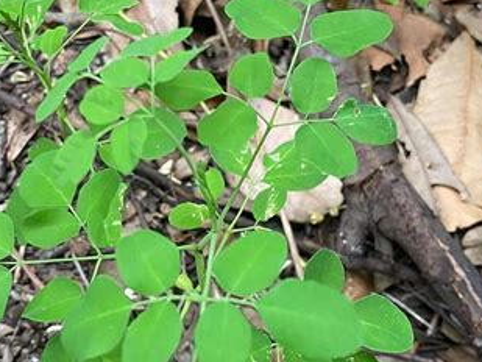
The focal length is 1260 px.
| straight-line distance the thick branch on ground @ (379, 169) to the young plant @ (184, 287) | 16.5 cm |
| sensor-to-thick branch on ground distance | 59.9 cm |
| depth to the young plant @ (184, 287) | 46.6 cm |
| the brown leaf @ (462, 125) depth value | 65.3 cm |
